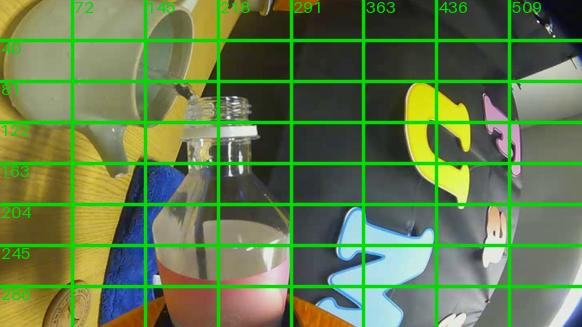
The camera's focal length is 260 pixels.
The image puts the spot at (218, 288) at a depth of 7 centimetres.
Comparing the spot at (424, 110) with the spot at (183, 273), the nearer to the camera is the spot at (183, 273).
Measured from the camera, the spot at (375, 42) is 58 centimetres away.
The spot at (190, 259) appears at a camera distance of 7 centimetres.
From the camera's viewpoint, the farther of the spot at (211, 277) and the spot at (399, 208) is the spot at (399, 208).
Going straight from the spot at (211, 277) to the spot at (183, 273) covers 1 centimetre.
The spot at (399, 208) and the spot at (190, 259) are 55 centimetres apart.
